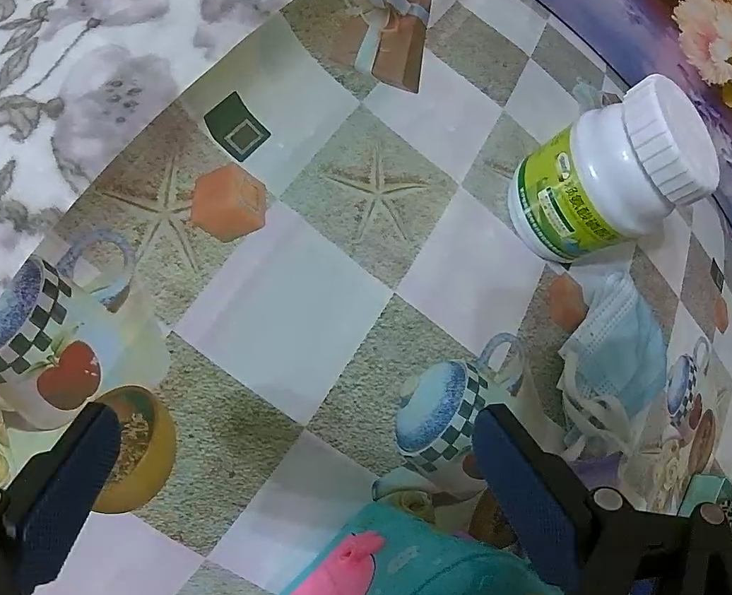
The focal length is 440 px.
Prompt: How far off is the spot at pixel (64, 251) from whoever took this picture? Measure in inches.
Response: 5.0 in

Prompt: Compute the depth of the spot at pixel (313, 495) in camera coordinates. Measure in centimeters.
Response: 15.9 cm

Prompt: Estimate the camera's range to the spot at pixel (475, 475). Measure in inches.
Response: 7.3 in

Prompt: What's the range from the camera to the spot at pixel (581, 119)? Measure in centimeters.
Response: 16.3 cm

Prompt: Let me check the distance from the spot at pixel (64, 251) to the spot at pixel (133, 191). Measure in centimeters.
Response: 3.4 cm

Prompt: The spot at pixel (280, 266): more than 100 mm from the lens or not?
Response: yep

